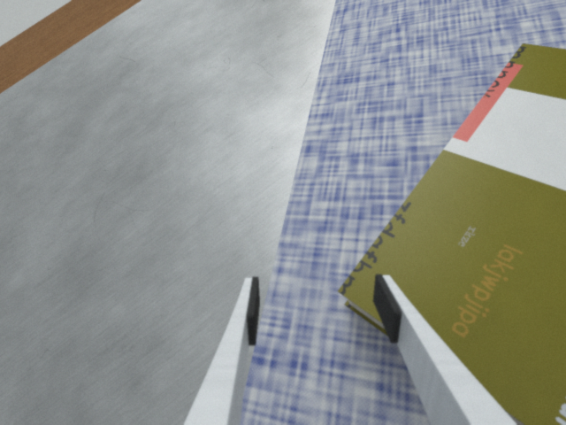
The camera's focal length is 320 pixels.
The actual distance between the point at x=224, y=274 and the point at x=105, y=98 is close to 25 cm.
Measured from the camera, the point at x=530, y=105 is 14 cm away.
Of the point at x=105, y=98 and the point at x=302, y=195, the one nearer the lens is the point at x=302, y=195.
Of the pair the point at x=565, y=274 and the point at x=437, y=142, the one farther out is the point at x=437, y=142.
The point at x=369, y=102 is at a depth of 20 cm.
